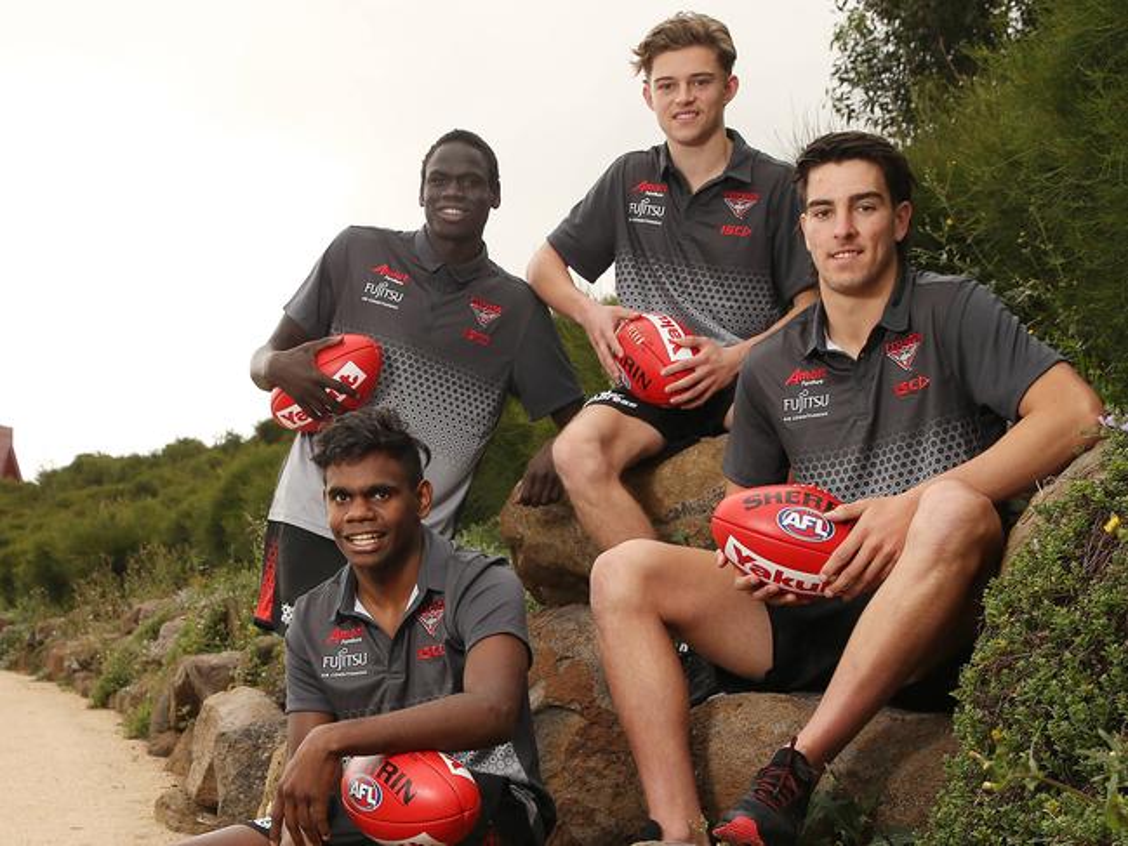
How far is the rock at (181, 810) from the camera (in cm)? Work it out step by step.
Edge pixels: (161, 793), (208, 831)
Real size: about 32.0 cm
Apparent size = sqrt((208 - 161)^2 + (831 - 793)^2) = 60 px
Focal length: about 1610 px
Distance from the camera = focal length * real size / apparent size = 1610 * 32.0 / 60 = 858.7 cm
